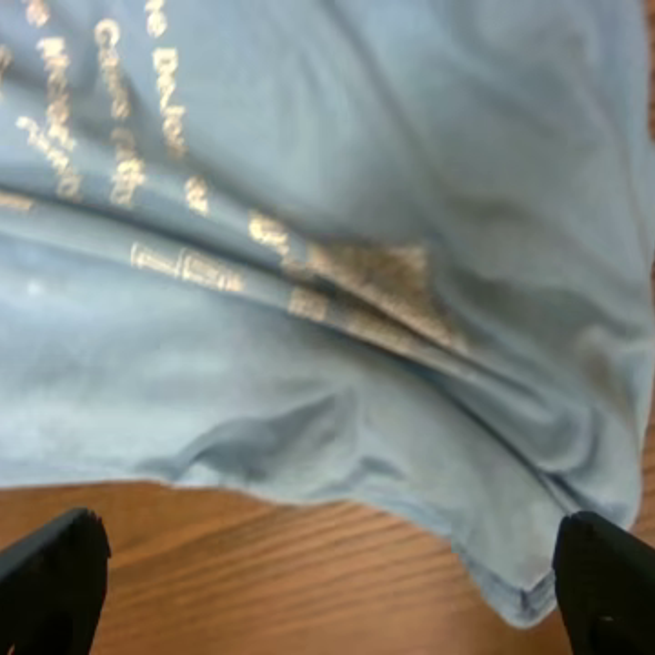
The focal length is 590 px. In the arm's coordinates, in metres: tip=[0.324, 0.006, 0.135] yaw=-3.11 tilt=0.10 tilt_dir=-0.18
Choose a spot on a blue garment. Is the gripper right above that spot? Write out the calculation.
Blue garment: at (186, 242)
Where the gripper would land: (367, 268)
Offset right in the image ≈ -0.071 m
Offset up in the image ≈ 0.007 m
Image right, in the arm's axes = (cos(yaw), sin(yaw)) = (cos(-3.11), sin(-3.11)) = (-1.000, -0.032)
Image up, in the arm's axes = (-sin(yaw), cos(yaw)) = (0.032, -1.000)
Move = offset right * image right + offset up * image up = -0.071 * (-1.000, -0.032) + 0.007 * (0.032, -1.000) = (0.071, -0.005) m
New position = tip + move = (0.324, 0.006) + (0.071, -0.005) = (0.395, 0.001) m
Distance to move = sqrt(0.071^2 + (-0.005)^2) = 0.071 m
Lined up (within 0.02 m)? 0.071 >= 0.02, so no
